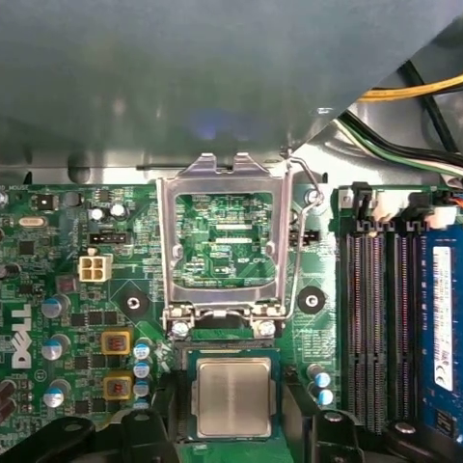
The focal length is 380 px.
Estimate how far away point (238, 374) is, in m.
0.155
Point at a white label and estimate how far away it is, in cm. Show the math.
Pixel: (442, 253)
Edge pixels: (442, 247), (443, 388)
Size in pixels = √((443 − 442)² + (388 − 247)²) = 141 px
Actual size ≈ 5.4 cm
Depth = focal length × actual size ÷ size in pixels = 380 × 5.4 ÷ 141 = 14.6 cm
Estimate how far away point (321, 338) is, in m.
0.164
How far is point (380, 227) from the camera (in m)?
0.154
